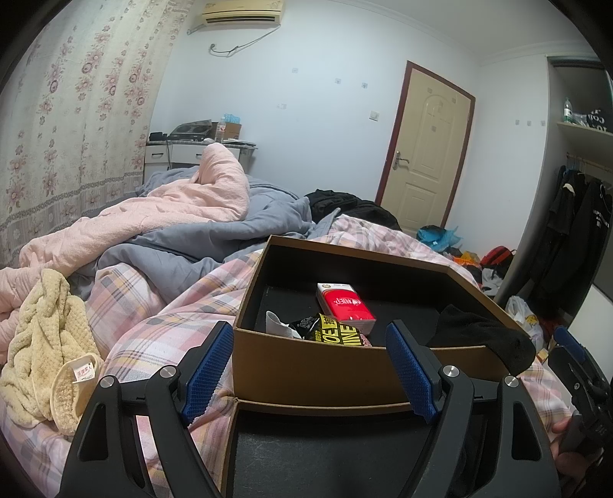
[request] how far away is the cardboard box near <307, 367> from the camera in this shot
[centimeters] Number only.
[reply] 14.8
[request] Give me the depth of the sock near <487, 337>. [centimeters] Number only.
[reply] 16.6
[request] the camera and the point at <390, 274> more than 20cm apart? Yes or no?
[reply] Yes.
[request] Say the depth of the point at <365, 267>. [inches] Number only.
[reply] 14.2
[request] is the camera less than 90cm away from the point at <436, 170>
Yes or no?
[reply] No.
